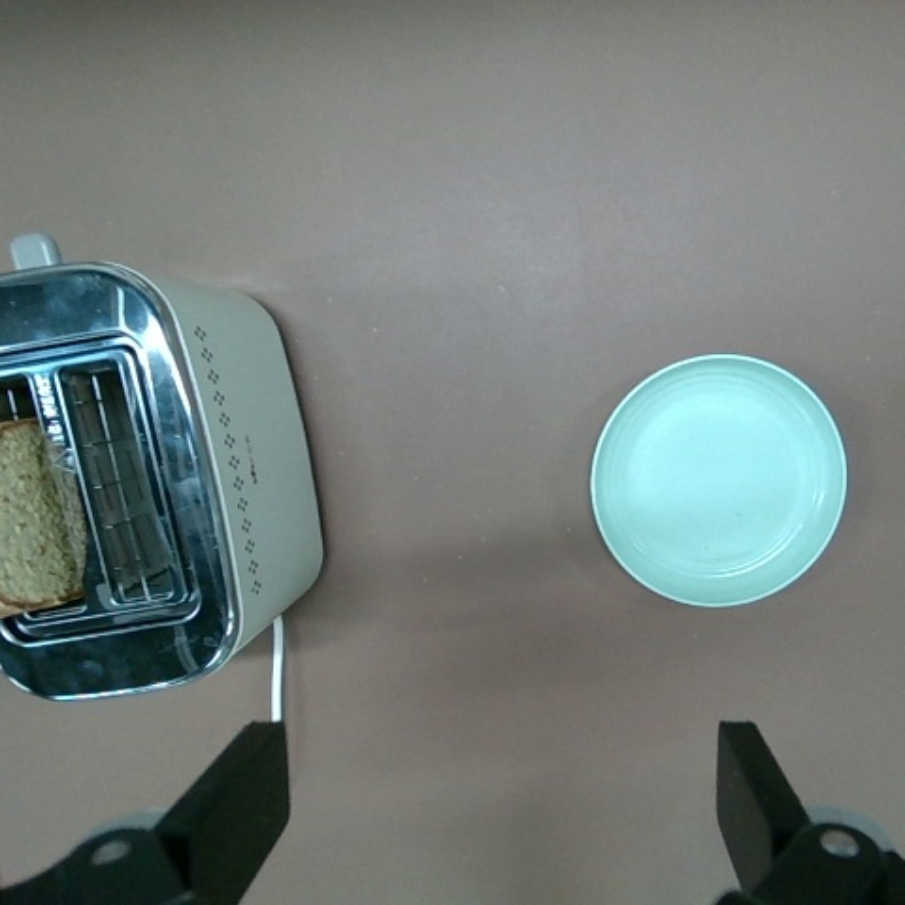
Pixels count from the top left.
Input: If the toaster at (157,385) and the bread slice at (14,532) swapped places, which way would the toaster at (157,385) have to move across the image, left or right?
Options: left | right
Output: left
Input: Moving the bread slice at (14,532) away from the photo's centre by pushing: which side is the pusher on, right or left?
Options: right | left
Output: right
